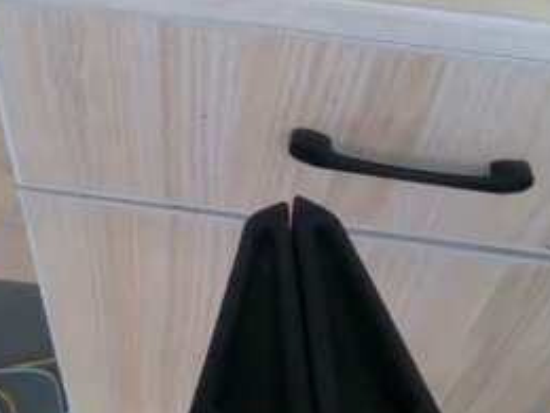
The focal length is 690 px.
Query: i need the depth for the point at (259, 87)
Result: around 338 mm
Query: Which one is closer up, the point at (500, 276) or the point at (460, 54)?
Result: the point at (460, 54)
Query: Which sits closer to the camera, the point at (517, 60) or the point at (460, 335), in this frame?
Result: the point at (517, 60)
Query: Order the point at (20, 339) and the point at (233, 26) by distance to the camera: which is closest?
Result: the point at (233, 26)
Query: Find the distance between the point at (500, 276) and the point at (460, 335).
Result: around 68 mm
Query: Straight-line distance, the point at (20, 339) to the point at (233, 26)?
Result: around 1063 mm
